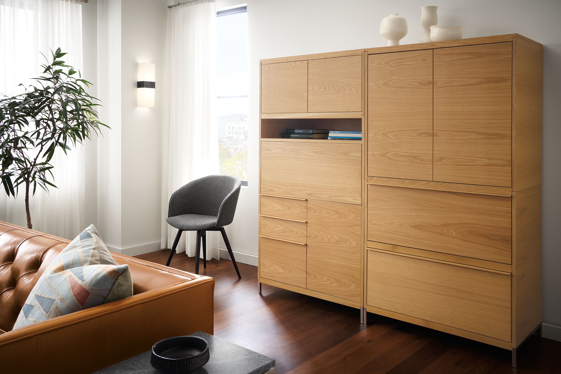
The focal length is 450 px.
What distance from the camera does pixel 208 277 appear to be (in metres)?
1.69

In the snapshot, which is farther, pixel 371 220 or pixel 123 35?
pixel 123 35

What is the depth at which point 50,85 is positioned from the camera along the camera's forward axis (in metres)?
4.13

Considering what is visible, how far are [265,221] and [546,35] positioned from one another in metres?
2.19

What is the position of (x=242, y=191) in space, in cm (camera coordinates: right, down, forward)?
(-37, 4, 431)

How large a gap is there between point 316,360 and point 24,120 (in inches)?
105

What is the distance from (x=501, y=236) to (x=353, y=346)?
103cm

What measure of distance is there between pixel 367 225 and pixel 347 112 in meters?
0.75

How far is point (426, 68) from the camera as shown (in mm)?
2580

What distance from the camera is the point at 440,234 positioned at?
8.49ft

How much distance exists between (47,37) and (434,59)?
3445 millimetres

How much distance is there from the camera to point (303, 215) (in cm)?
320

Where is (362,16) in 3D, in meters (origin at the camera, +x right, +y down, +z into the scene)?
(0.63, -1.30, 3.40)

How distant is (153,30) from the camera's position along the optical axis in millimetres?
4602

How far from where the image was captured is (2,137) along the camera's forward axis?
133 inches

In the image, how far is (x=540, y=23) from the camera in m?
2.63

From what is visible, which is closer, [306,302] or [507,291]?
[507,291]

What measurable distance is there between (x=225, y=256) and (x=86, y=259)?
292 centimetres

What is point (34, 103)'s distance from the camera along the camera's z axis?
10.9 ft

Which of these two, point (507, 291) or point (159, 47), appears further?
point (159, 47)

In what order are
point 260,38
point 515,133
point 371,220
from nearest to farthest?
point 515,133, point 371,220, point 260,38

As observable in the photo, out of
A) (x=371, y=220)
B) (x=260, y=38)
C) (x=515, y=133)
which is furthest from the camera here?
(x=260, y=38)

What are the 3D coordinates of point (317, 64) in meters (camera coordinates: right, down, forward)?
(0.25, -0.84, 3.06)
